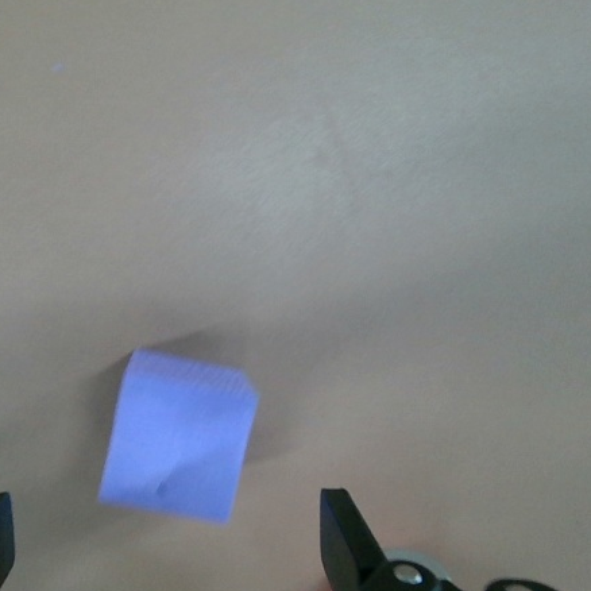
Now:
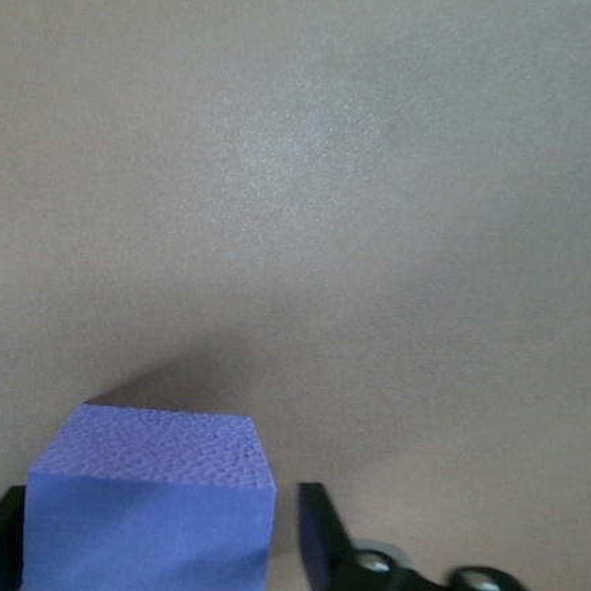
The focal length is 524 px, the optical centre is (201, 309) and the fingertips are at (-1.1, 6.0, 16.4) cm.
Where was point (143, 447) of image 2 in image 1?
[181, 373]
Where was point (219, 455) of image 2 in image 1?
[224, 383]
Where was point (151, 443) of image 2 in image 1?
[185, 373]
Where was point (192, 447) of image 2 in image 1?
[207, 378]
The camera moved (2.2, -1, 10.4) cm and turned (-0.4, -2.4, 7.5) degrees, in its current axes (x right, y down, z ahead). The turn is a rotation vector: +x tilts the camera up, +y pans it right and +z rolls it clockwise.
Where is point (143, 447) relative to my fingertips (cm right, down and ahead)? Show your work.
Match in image 1: (181, 373)
Lens distortion: small
With the camera's turn undone = (181, 373) rotated by (0.4, 2.4, -7.5) degrees = (211, 370)
Shift in y = 370 - 447 = -77 px
Pixels from centre = 370 - 309 = 61 px
Depth = (focal length * move down - pixels from centre * move ahead) / shift = (524 * (-1) - 61 * 10.4) / (-77) = (-524 - 634.4) / (-77) = -1158.4 / (-77) = 15.0 cm
Right of the camera = (x - centre x) * depth / focal length = (143 - 201) * 15.0 / 524 = -1.7 cm
Down from the camera = (y - centre y) * depth / focal length = (447 - 309) * 15.0 / 524 = 4.0 cm
From the fingertips = (right, down, depth) - fingertips = (-1.7, 4.0, 15.0) - (-1.1, 6.0, 16.4) = (-0.6, -2.0, -1.4) cm
If I closed now, would that point be between the fingertips? no
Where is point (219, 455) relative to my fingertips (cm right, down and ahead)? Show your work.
Match in image 1: (224, 383)
Lens distortion: small
With the camera's turn undone = (224, 383) rotated by (0.4, 2.4, -7.5) degrees = (255, 374)
Shift in y = 374 - 455 = -81 px
Pixels from centre = 374 - 309 = 65 px
Depth = (focal length * move down - pixels from centre * move ahead) / shift = (524 * (-1) - 65 * 10.4) / (-81) = (-524 - 676) / (-81) = -1200 / (-81) = 14.8 cm
Right of the camera = (x - centre x) * depth / focal length = (219 - 201) * 14.8 / 524 = 0.5 cm
Down from the camera = (y - centre y) * depth / focal length = (455 - 309) * 14.8 / 524 = 4.1 cm
From the fingertips = (right, down, depth) - fingertips = (0.5, 4.1, 14.8) - (-1.1, 6.0, 16.4) = (1.6, -1.9, -1.6) cm
If I closed now, would that point be between the fingertips? no
